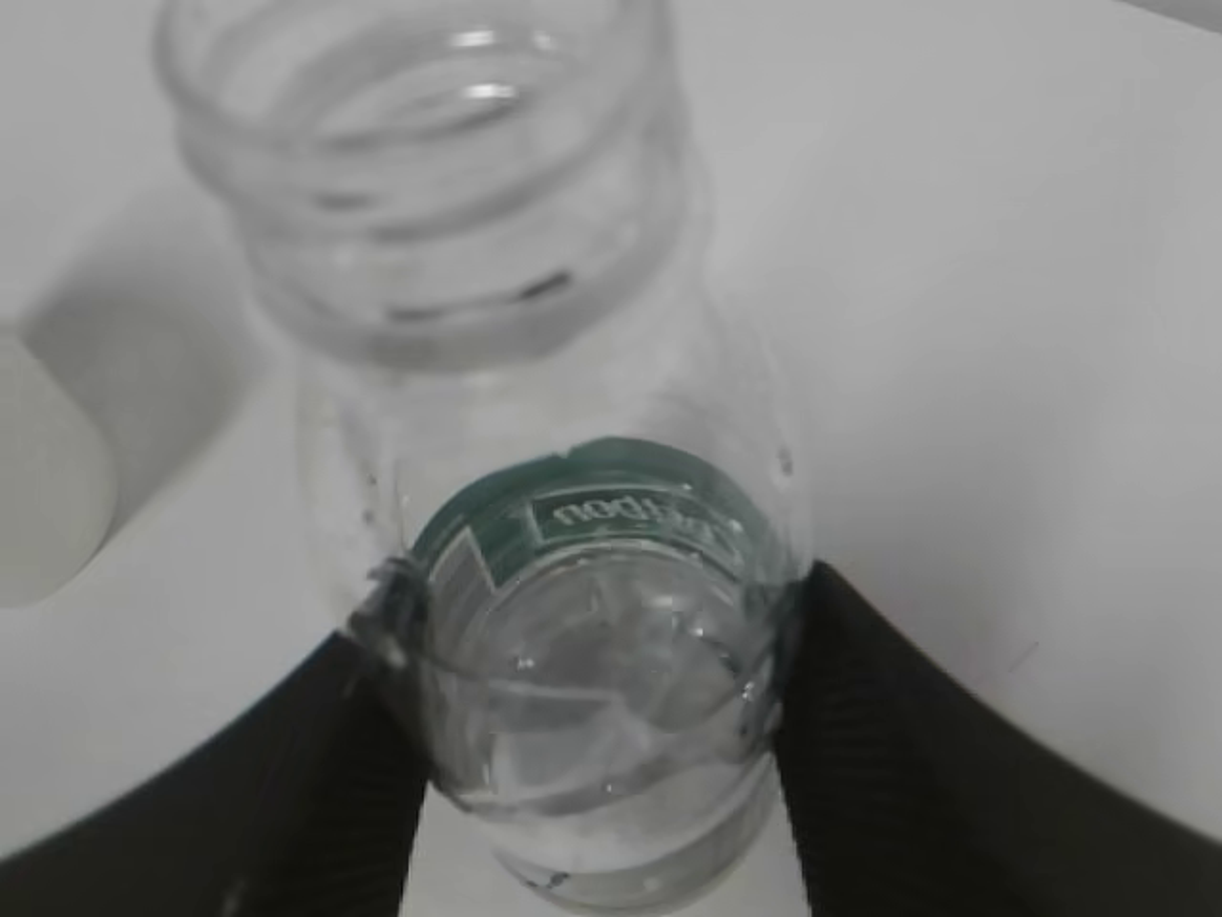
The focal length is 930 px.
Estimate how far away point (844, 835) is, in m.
0.093
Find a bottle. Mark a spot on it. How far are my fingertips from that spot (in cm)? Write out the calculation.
Where the fingertips would meet: at (605, 620), depth ≈ 12.1 cm
Bottle: at (422, 190), depth ≈ 28.9 cm
Ahead = object depth - fingertip depth = 28.9 - 12.1 = 16.8 cm
Right of the fingertips ≈ -5.8 cm
Down from the fingertips ≈ -9.7 cm
Straight-line distance = √(ahead² + right² + down²) = √(16.8² + (-5.8)² + (-9.7)²) = 20.2 cm
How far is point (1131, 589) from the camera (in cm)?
22.0
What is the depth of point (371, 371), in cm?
26.6
